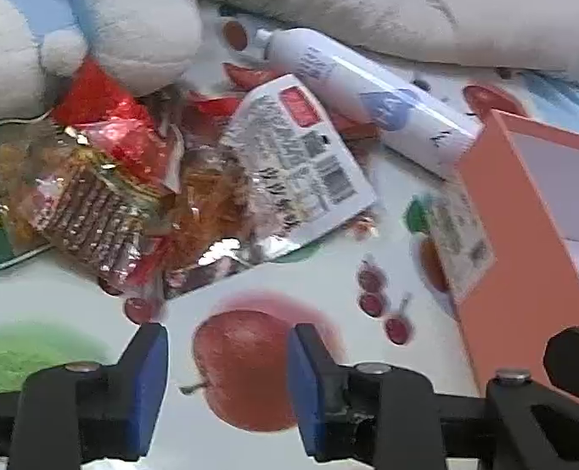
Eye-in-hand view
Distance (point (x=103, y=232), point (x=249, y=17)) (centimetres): 34.1
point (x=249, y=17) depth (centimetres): 62.5
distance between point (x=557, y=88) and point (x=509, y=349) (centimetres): 52.2
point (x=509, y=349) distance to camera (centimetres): 39.8
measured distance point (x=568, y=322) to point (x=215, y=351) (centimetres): 21.1
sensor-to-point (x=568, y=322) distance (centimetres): 35.0
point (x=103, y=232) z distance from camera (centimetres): 37.7
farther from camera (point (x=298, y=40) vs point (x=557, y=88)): point (x=557, y=88)
